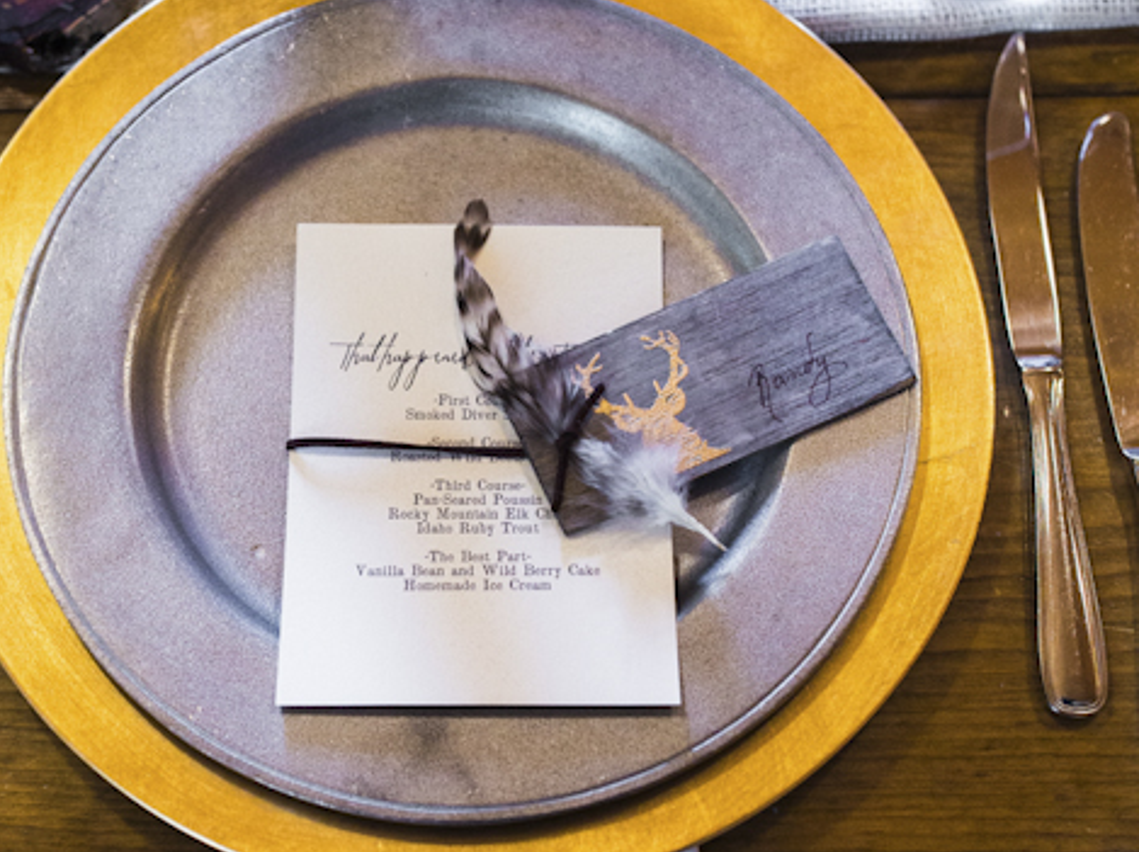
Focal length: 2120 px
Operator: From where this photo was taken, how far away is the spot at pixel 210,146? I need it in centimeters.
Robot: Around 69.0 cm.
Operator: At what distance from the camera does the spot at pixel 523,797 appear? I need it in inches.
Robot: Around 23.8 in.
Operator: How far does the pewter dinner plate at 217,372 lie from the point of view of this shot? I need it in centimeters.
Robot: Around 67.1 cm.
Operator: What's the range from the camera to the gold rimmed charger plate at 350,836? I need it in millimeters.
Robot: Around 605 mm.
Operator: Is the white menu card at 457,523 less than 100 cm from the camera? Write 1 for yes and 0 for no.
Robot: 1
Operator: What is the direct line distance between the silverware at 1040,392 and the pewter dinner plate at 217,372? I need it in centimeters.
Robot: Around 25.9 cm.
